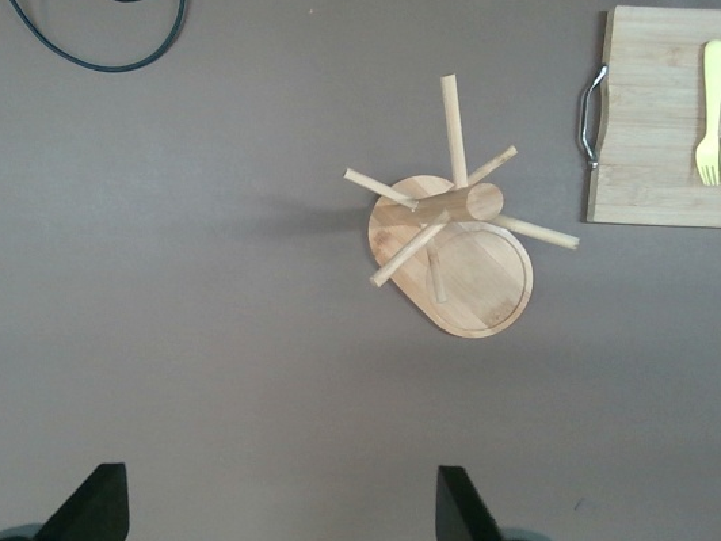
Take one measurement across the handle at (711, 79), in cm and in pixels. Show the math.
Actual span ≈ 9.9 cm
Endpoints: (708, 131), (715, 39)
Span in pixels = √((715 - 708)² + (131 - 39)²) = 92 px
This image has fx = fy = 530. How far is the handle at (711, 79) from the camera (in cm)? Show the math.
Depth = focal length × actual span / span in pixels = 530 × 9.9 / 92 = 57.0 cm
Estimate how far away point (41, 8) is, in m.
0.592
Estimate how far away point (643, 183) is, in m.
0.605
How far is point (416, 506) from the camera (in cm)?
67.0
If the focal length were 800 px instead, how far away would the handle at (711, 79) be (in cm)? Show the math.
Depth = focal length × actual span / span in pixels = 800 × 9.9 / 92 = 86.1 cm
